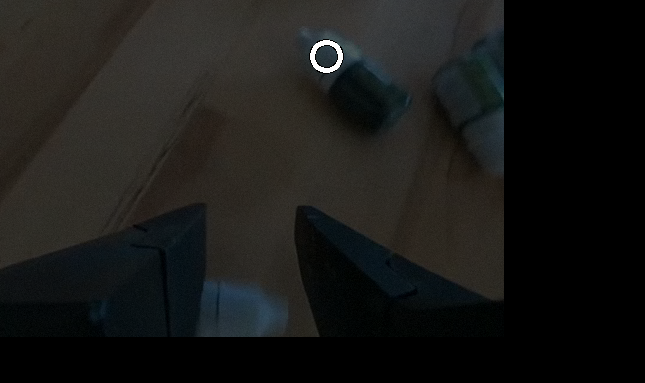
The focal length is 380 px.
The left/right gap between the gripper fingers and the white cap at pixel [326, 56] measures 28 mm to the right.
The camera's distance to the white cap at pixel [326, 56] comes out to 139 mm.
